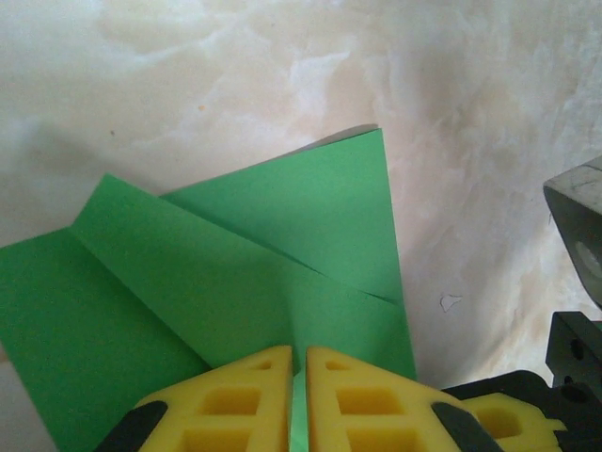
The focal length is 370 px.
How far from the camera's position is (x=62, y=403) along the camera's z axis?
0.209 ft

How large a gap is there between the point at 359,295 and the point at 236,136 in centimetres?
5.9

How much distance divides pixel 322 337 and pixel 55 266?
67mm

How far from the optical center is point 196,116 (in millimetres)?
73

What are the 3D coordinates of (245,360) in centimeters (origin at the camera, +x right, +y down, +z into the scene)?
(-1.1, 2.9, 8.1)

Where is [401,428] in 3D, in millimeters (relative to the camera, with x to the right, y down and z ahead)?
(17, 32, 58)

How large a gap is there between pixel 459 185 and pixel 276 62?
9.2 cm

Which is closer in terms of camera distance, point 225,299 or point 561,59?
point 225,299

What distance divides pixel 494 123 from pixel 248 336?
0.136m

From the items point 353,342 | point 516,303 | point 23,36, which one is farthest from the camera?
point 516,303

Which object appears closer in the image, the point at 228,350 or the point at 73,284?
the point at 73,284

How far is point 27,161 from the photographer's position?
0.187 feet

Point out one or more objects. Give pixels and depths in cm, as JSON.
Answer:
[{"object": "folded paper", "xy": [283, 245], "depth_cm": 9.0}, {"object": "bench", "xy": [236, 85], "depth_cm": 7.8}]

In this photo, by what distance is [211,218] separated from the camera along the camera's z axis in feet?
0.254

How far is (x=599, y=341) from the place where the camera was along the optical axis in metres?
0.115

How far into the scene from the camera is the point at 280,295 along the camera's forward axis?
9.2cm

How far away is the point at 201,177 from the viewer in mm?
76

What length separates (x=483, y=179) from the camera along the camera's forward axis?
0.504ft
